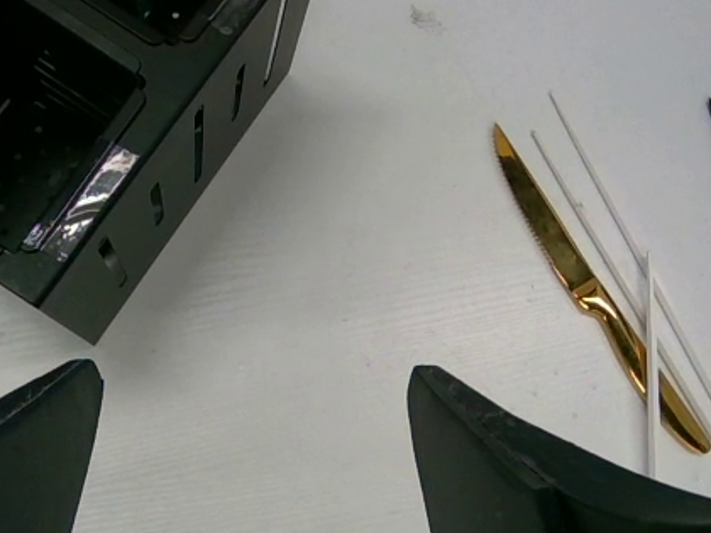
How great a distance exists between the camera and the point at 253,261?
349mm

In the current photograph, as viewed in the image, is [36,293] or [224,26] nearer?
[36,293]

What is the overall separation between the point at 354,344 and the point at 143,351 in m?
0.110

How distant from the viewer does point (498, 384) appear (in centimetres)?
36.5

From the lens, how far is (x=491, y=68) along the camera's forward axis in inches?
16.14

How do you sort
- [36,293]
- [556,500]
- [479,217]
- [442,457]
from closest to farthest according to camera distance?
[556,500] → [442,457] → [36,293] → [479,217]

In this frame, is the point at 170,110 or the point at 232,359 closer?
the point at 170,110

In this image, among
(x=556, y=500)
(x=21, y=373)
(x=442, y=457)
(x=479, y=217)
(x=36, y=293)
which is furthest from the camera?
(x=479, y=217)

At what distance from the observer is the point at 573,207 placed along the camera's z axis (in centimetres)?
40.1

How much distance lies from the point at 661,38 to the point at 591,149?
0.094 meters

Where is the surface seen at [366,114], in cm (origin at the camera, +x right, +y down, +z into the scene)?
(0.5, -8.6, 38.4)

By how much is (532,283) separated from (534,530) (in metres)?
0.315

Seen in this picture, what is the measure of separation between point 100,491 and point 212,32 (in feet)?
0.714

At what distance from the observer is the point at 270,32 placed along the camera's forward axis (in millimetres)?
279

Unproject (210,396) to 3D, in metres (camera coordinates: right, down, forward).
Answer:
(-0.073, 0.066, 0.328)

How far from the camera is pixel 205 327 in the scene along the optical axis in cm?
33.5

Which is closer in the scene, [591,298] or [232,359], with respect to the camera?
[232,359]

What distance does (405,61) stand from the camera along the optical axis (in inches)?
15.65

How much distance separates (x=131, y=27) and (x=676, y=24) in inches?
14.27

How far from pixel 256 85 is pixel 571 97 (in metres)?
0.204

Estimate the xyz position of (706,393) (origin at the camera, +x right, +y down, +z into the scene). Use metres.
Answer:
(0.197, 0.072, 0.393)

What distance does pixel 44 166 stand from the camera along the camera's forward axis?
0.312m

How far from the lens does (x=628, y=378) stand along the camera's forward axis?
15.10 inches
